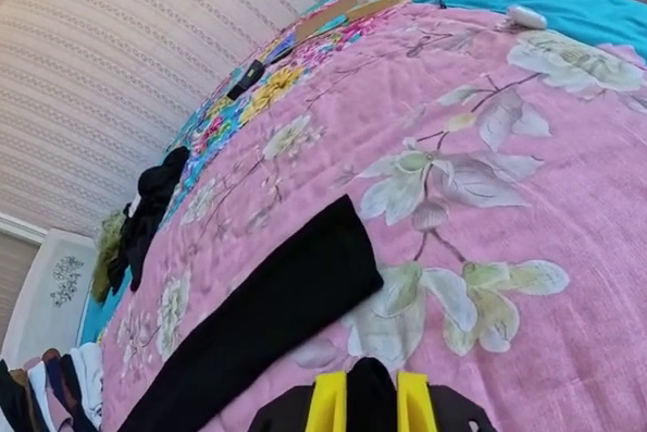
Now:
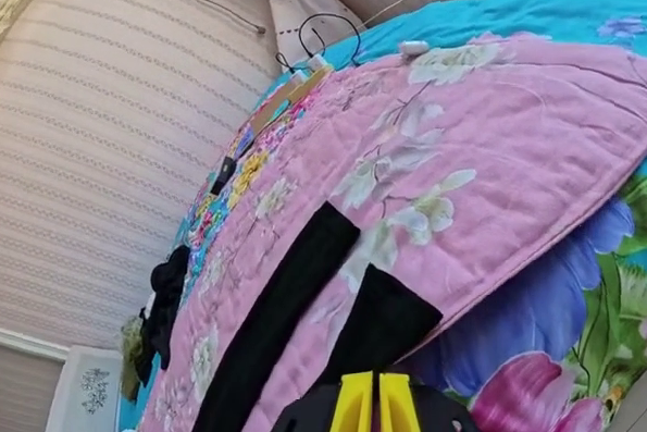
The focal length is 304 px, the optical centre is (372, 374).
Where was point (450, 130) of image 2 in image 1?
[551, 170]
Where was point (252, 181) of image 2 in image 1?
[274, 100]
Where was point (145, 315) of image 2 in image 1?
[128, 212]
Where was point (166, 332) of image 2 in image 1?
[143, 247]
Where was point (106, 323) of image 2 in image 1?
[89, 210]
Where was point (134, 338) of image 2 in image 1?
[113, 236]
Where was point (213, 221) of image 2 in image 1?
[220, 131]
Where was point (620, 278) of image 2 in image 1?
out of view
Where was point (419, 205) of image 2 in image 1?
[473, 284]
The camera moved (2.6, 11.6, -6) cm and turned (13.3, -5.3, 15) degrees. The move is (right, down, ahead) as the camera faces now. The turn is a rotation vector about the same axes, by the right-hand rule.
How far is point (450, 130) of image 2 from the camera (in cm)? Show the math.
Match in image 1: (551, 170)
Lens distortion: too large to triangulate
Depth by eye ≈ 24.5 cm
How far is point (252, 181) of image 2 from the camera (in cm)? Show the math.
Match in image 1: (274, 100)
Lens distortion: too large to triangulate
Depth by eye ≈ 66.8 cm
